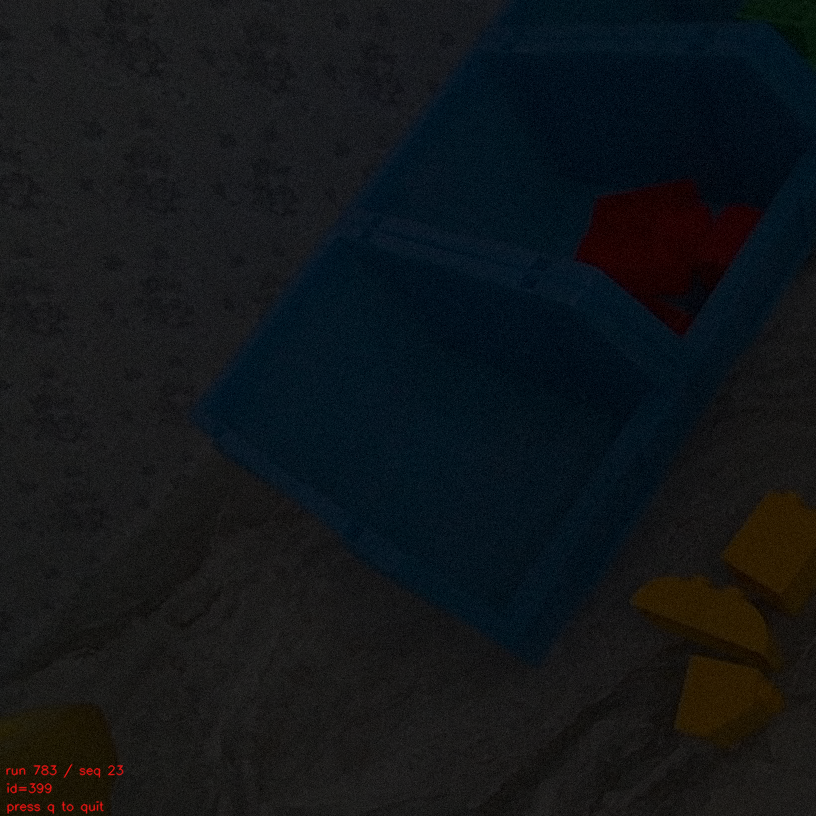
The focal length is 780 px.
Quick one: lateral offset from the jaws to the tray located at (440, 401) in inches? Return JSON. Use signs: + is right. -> {"right_in": -1.5}
